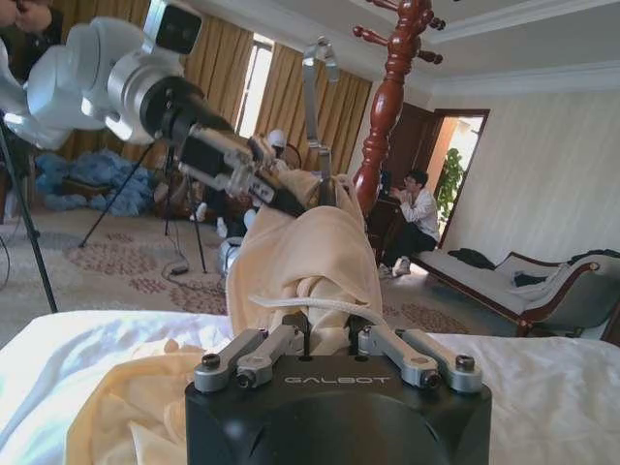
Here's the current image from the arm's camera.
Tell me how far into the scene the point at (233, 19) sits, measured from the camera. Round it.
438 centimeters.
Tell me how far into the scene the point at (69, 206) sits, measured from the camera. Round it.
317 centimeters.
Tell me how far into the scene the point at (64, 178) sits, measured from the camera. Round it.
329 centimeters.
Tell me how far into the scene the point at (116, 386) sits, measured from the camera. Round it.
51 centimeters.
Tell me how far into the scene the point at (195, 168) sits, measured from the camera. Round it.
31 centimeters.
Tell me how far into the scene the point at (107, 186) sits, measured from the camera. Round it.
342 centimeters.
